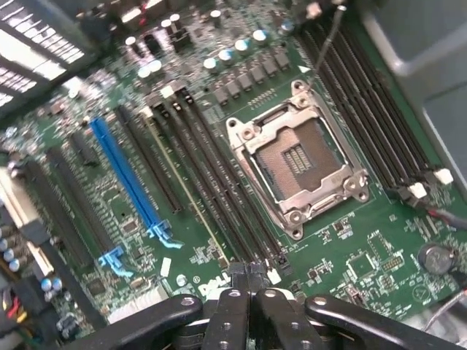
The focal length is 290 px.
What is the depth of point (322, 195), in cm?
20.8
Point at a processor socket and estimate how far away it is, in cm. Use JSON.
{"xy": [295, 156], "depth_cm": 21.2}
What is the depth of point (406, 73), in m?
0.200
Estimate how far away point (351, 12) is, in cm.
21.1
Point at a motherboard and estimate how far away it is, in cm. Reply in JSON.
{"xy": [201, 152], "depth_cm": 21.4}
